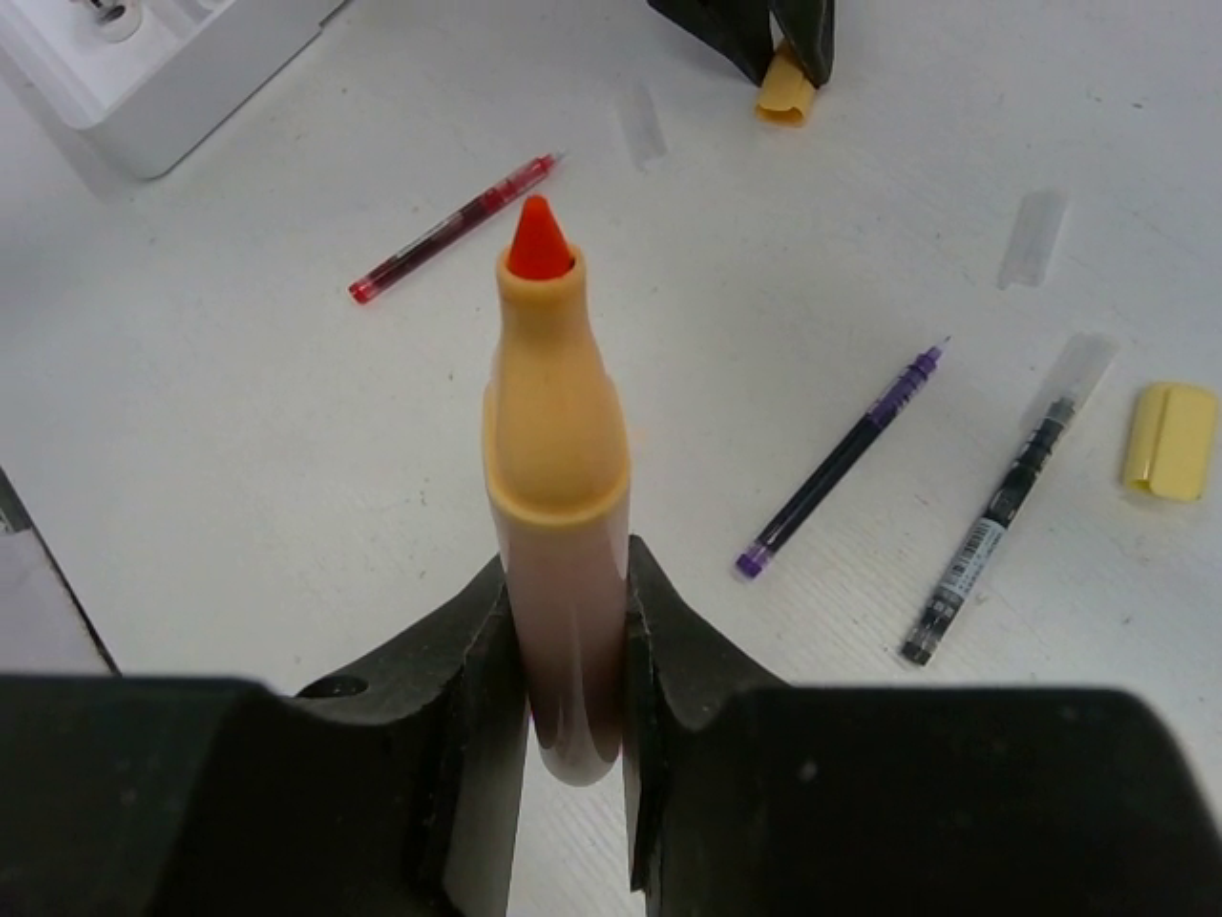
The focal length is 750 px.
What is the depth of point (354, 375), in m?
0.351
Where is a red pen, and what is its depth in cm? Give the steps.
Pixel: (537, 170)
Edges: (353, 297), (560, 153)
Size in pixels = √((560 − 353)² + (297 − 153)²) = 252 px
Real size ≈ 12.1 cm
Depth = focal length × real size ÷ size in pixels = 750 × 12.1 ÷ 252 = 36.0 cm
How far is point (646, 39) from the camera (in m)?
0.368
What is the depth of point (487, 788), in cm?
8.0
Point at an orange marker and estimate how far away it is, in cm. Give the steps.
Pixel: (554, 419)
Edges: (489, 490), (627, 490)
Size in pixels = 627 − 489 = 138 px
Real size ≈ 1.4 cm
Depth = focal length × real size ÷ size in pixels = 750 × 1.4 ÷ 138 = 7.6 cm
